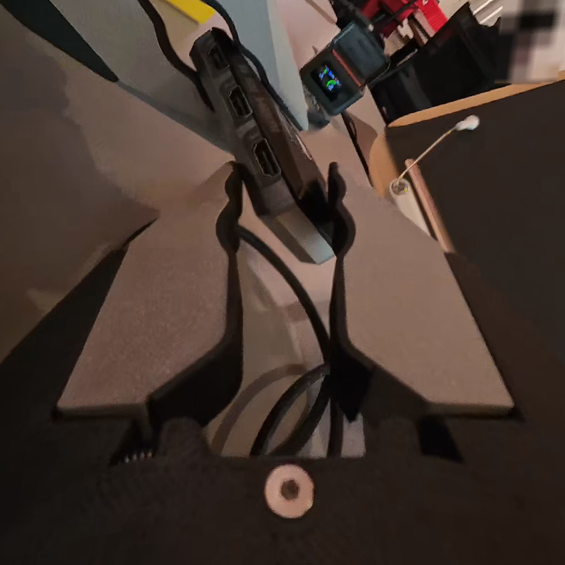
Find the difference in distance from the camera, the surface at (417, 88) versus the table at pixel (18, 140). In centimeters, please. About 187.3 centimeters further away.
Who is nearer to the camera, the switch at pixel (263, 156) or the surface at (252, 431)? Pretty sure it's the switch at pixel (263, 156).
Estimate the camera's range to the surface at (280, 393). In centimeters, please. About 26.3 centimeters from the camera.
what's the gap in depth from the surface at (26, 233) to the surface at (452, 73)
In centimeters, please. 170.8 centimeters farther.
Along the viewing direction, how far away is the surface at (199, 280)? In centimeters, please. 8.7 centimeters or so.
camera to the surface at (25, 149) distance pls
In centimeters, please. I'd say 19.4 centimeters.
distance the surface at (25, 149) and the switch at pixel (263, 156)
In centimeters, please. That's roughly 14.2 centimeters.
